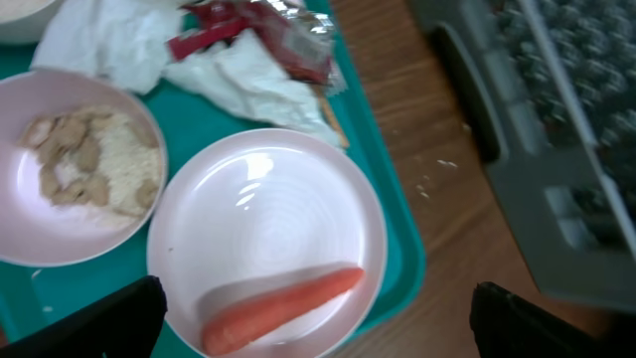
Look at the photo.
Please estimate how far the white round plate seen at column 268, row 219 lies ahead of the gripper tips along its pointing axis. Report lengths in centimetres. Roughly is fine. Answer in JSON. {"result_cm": 16}
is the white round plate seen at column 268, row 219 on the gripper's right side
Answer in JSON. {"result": false}
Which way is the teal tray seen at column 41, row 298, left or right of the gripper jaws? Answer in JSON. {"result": "left"}
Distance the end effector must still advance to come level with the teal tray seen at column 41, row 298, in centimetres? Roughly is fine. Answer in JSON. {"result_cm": 9}
